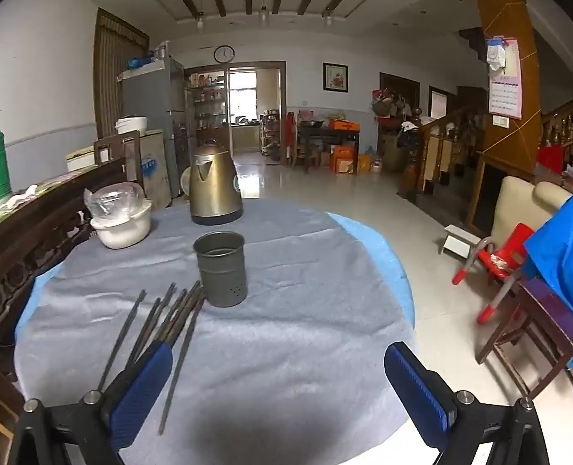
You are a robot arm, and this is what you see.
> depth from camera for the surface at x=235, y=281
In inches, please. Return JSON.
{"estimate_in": 14.9}
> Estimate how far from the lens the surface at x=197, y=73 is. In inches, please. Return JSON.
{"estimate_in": 150.0}
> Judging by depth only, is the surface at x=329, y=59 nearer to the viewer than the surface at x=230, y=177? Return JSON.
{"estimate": false}
